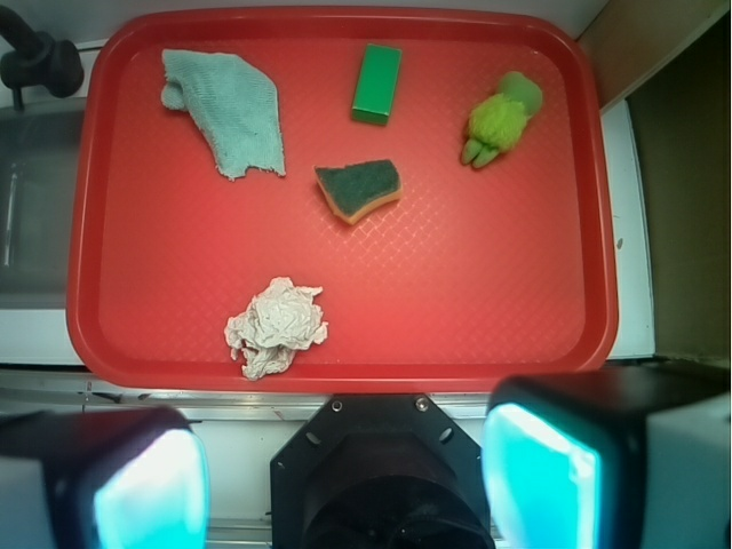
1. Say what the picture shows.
The picture shows a red tray seen from above with a few small items spread out on it, including a cloth, a block, a toy, a sponge and crumpled paper.
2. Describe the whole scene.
A red tray holds a teal cloth, a green block, a fuzzy green toy, a sponge with a dark green top and a crumpled piece of whitish paper. To the left of the tray are a grey basin and a dark tap-like fixture. Parts of a black gripper with two brightly glowing cyan areas are visible along the bottom edge.
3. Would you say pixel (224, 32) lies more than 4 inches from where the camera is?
yes
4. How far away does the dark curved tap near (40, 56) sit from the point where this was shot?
10 inches
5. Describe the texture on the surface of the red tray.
The tray's surface has a fine, raised crisscross pattern.
